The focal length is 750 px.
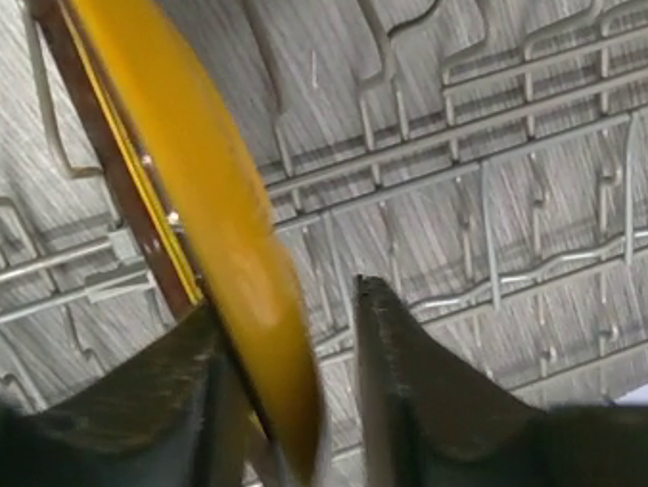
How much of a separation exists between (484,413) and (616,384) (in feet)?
1.062

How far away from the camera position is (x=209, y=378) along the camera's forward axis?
9.3cm

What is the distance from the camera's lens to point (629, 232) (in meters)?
0.309

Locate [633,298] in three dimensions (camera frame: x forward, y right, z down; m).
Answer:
(0.339, 0.139, 0.024)

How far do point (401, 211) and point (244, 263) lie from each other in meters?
0.174

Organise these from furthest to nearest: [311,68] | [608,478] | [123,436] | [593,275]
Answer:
[593,275] → [311,68] → [123,436] → [608,478]

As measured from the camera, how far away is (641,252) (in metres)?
0.318

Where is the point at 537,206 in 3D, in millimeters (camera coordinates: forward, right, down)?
(291, 83, -15)

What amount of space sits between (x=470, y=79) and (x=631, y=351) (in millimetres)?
179

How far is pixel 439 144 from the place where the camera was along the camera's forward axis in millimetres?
264

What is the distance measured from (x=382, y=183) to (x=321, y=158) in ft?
0.084

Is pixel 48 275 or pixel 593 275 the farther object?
pixel 593 275

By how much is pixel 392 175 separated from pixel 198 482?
193 mm

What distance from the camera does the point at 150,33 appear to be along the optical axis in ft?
0.355

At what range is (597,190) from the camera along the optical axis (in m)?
0.294

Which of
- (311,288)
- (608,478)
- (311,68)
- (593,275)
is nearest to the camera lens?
(608,478)

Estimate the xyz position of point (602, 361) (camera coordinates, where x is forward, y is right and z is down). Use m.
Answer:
(0.357, 0.131, 0.055)

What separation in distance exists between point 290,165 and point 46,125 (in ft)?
0.258

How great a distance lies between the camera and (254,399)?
114 millimetres

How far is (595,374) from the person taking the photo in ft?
1.193

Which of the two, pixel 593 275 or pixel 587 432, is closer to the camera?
pixel 587 432

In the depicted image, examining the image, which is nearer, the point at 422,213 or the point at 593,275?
the point at 422,213

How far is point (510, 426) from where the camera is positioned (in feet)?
0.246
